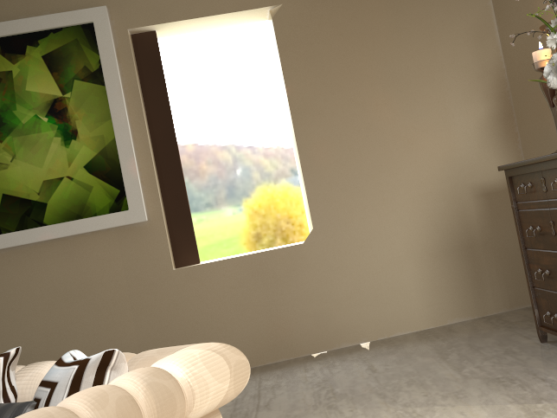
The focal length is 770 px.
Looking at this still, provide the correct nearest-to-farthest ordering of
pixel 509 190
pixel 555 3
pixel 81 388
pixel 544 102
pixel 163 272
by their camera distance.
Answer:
pixel 81 388, pixel 555 3, pixel 509 190, pixel 544 102, pixel 163 272

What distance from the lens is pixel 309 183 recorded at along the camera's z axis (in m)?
4.26

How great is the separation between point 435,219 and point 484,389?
160cm

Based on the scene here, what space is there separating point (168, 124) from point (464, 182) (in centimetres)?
171

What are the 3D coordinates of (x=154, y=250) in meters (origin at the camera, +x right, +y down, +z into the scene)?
(-0.67, 0.22, 4.21)

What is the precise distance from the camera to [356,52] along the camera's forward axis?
169 inches

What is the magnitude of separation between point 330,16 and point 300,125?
25.2 inches

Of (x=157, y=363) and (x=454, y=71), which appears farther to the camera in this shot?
(x=454, y=71)

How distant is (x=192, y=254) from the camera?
14.2 ft

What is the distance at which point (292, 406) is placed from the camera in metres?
3.18

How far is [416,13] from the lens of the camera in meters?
4.30

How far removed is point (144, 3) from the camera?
4.24 meters

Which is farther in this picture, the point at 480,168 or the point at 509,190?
the point at 480,168

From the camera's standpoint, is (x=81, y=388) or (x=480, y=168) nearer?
(x=81, y=388)

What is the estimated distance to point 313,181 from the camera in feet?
14.0

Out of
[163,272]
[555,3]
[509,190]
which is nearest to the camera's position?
[555,3]

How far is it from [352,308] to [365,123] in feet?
3.40

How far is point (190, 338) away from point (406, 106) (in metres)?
1.75

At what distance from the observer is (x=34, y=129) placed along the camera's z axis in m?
4.16

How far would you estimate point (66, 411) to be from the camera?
1222 mm

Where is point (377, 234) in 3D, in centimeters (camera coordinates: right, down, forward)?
(56, 15, 427)

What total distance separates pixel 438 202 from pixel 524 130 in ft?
2.08

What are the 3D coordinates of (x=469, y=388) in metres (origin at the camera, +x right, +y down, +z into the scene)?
(0.72, 0.68, 2.88)
